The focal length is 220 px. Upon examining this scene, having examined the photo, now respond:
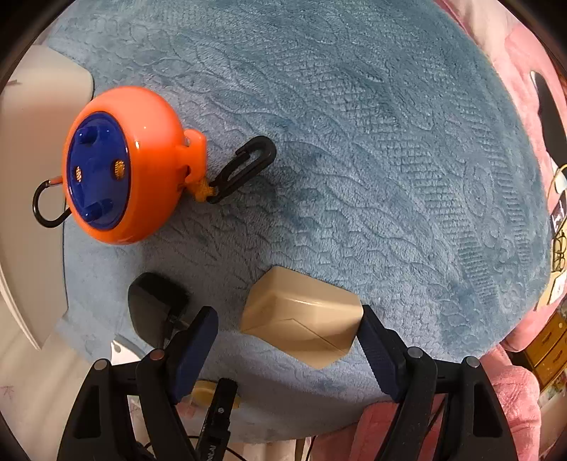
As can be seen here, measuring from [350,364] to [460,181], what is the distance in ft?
0.377

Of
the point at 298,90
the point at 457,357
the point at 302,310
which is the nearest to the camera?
the point at 298,90

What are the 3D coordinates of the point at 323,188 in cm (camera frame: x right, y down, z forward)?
(1.3, -2.2, 7.6)

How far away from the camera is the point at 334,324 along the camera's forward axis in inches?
3.55

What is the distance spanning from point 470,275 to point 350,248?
0.070 m

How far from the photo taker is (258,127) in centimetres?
6.9

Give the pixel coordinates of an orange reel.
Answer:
(120, 166)

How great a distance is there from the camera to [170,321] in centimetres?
10.1

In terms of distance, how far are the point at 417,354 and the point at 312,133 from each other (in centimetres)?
8.9

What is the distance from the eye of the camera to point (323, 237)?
0.085 m

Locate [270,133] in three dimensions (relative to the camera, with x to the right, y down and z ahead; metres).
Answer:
(-0.006, -0.041, 0.069)

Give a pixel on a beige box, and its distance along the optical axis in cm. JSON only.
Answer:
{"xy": [301, 315], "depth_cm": 8.7}

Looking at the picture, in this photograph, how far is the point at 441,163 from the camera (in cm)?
6.4

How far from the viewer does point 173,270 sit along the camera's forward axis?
0.101 metres

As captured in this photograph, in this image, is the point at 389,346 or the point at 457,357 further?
the point at 457,357

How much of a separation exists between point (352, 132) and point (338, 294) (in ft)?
0.214

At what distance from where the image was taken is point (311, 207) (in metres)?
0.080

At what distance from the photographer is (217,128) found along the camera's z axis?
0.230ft

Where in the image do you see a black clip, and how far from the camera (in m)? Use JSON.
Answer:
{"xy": [245, 170], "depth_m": 0.075}

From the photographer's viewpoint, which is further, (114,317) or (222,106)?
(114,317)

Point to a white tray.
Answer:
(28, 177)
